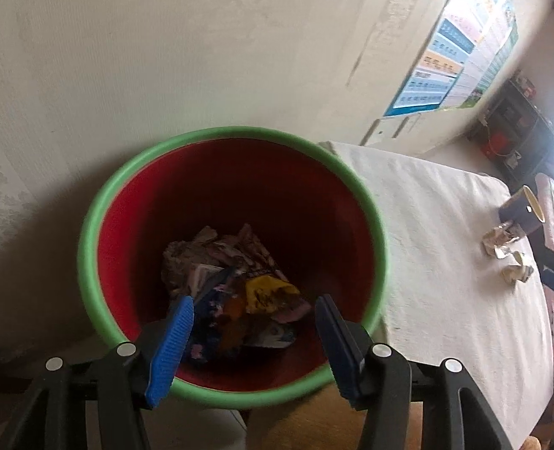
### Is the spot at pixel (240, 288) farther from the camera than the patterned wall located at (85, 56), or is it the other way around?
the spot at pixel (240, 288)

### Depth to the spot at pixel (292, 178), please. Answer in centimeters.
27 centimeters

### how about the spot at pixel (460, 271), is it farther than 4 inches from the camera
yes

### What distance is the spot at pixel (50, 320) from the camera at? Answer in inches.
13 inches

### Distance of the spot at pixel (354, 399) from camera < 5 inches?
yes

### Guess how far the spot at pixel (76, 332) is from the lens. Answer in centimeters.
43 centimeters

